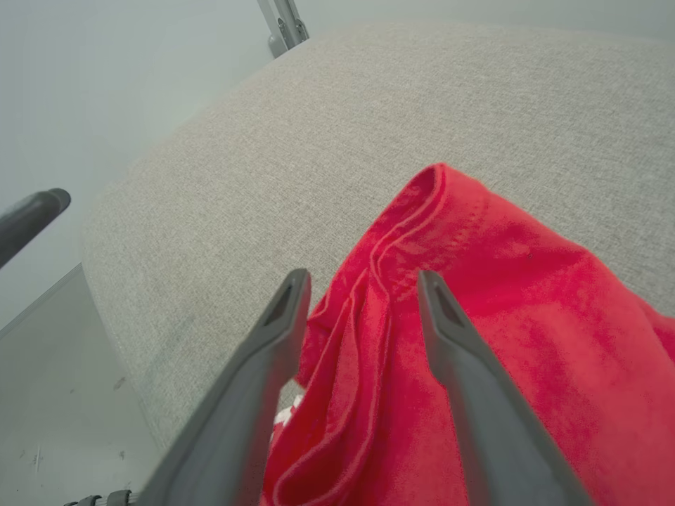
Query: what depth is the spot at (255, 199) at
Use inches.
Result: It's roughly 11.5 in from the lens.
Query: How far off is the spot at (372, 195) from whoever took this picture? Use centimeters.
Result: About 24.6 cm from the camera.
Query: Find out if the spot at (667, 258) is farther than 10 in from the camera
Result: no
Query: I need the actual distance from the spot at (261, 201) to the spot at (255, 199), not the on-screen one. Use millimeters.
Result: It comes to 7 mm.
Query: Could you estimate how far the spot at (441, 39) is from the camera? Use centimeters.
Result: I'd say 37.0 cm.
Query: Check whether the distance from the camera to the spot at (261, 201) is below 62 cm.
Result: yes
